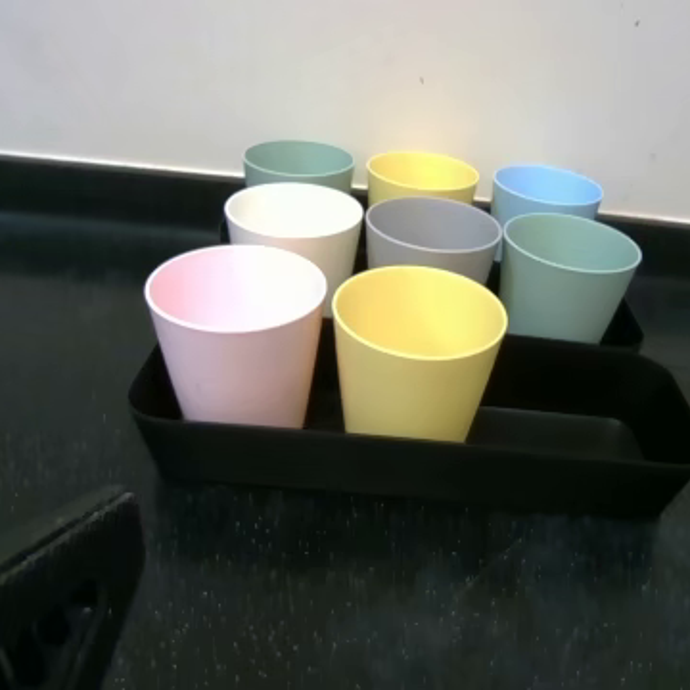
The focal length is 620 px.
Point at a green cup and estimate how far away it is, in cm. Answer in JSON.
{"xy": [585, 250], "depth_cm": 39.3}
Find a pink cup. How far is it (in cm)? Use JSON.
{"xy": [232, 294], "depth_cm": 30.2}
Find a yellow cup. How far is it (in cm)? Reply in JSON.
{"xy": [420, 319], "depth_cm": 31.1}
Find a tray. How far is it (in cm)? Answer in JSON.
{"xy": [577, 424], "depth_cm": 35.8}
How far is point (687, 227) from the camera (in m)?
0.512
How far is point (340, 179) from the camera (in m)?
0.422
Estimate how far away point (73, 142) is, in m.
0.493
